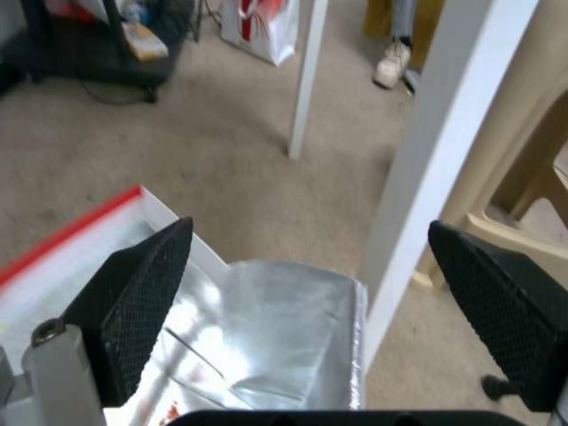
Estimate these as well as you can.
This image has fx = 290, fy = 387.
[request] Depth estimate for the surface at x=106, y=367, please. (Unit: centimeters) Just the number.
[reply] 6.8
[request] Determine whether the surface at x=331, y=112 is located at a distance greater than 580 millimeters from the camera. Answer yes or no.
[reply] Yes.
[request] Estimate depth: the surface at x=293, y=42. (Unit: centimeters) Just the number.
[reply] 130.2
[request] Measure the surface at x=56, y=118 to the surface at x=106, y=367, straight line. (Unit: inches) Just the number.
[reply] 35.7
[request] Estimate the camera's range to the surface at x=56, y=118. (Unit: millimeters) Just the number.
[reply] 742
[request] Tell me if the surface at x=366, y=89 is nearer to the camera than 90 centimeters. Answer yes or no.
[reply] No.
